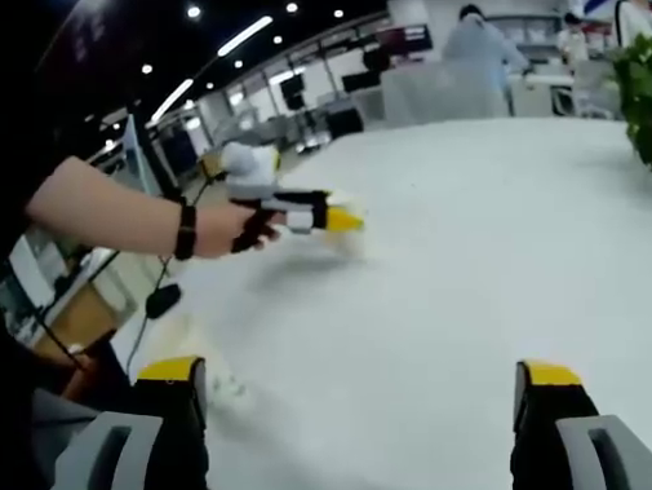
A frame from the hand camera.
Q: Okay, how far behind the table near 473,264 does pixel 439,18 sit?
A) 289 cm
B) 183 cm
A: A
Q: Could you tell me how far apart pixel 511,104 and the table near 473,264 really are?
A) 433 cm
B) 97 cm
C) 263 cm
D) 159 cm
A: C
Q: Depth to pixel 285,336, please.
A) 15 cm
B) 65 cm
C) 32 cm
A: C
Q: Give me the range from the camera to pixel 354,172.
A) 47 cm
B) 19 cm
C) 30 cm
D) 72 cm
A: D
Q: which is deeper pixel 566,221 or pixel 309,146
A) pixel 566,221
B) pixel 309,146
A: B
